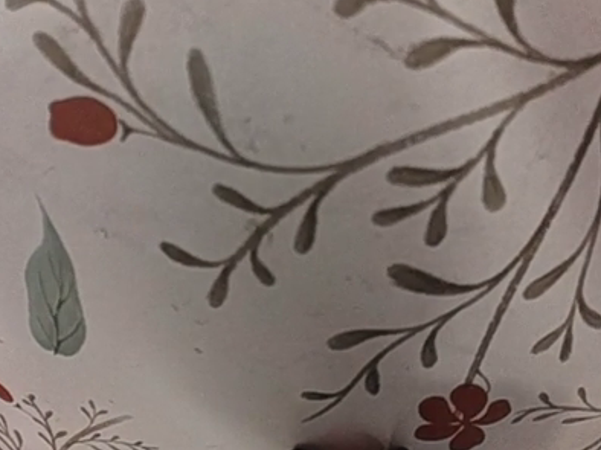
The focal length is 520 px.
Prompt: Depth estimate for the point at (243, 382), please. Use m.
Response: 0.09 meters

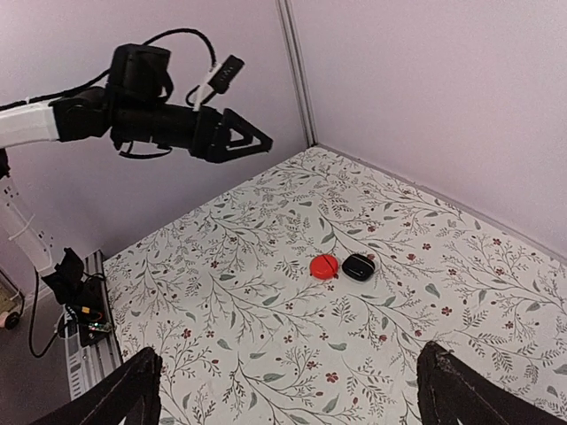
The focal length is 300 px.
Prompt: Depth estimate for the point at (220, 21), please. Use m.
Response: 0.66 meters

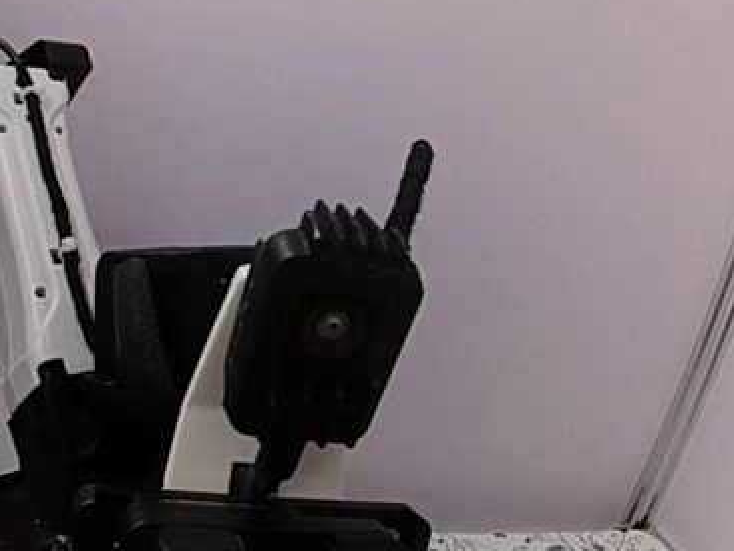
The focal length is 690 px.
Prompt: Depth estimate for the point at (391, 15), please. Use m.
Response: 0.61 meters

